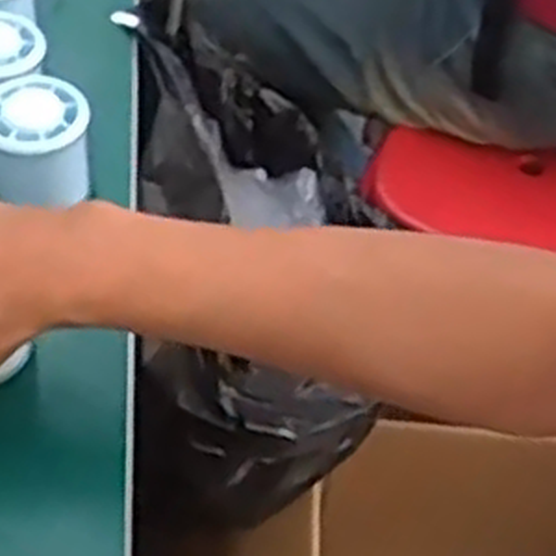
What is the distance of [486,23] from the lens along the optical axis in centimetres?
90.2

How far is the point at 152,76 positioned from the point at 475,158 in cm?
46.2

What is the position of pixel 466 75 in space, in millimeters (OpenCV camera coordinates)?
(161, -174, 947)

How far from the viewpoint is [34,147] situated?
548 mm

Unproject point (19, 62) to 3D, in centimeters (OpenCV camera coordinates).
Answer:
(-13.9, -11.6, 58.4)

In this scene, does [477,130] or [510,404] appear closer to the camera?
[510,404]

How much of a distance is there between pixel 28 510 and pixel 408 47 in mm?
623

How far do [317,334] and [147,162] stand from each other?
26.5 cm

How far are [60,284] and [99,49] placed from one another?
30.6 cm

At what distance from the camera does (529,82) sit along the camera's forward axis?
3.046 ft

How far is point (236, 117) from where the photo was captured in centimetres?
99.6

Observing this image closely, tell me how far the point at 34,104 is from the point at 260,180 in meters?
0.446

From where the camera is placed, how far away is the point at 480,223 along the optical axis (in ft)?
3.589

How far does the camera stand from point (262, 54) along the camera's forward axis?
1087mm

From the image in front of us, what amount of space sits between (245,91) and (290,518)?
1.245 ft

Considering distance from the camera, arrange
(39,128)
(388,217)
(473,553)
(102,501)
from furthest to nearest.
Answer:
(473,553), (388,217), (39,128), (102,501)

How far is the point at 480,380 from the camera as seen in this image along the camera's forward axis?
443mm

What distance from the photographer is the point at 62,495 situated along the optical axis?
0.501 meters

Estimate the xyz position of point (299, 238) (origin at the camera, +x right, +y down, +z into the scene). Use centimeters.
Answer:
(0.9, -1.7, 45.7)

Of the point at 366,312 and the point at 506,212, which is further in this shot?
the point at 506,212

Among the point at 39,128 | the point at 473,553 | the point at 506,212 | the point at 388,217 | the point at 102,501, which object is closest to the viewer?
the point at 102,501

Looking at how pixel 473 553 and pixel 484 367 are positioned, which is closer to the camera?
pixel 484 367

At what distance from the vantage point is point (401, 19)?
989mm
